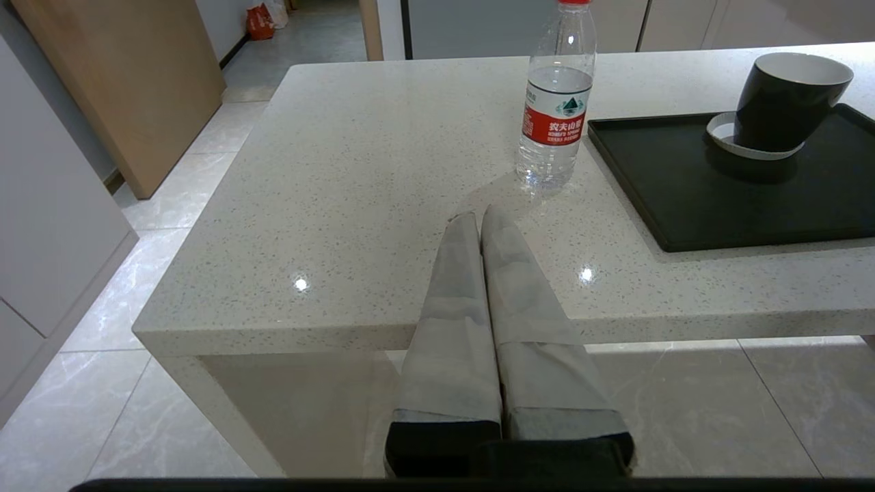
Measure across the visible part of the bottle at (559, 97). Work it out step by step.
Actual size ≈ 6.2 cm
Edge pixels: (525, 91), (588, 102)
Size in pixels = √((588 − 525)² + (102 − 91)²) = 64 px
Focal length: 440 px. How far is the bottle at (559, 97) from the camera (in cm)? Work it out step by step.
Distance from the camera = focal length × actual size ÷ size in pixels = 440 × 6.2 ÷ 64 = 42.6 cm
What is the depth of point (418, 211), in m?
0.477
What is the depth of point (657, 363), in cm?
128.7
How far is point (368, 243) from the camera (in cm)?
44.3
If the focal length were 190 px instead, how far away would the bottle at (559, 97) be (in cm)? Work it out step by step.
Distance from the camera = focal length × actual size ÷ size in pixels = 190 × 6.2 ÷ 64 = 18.4 cm
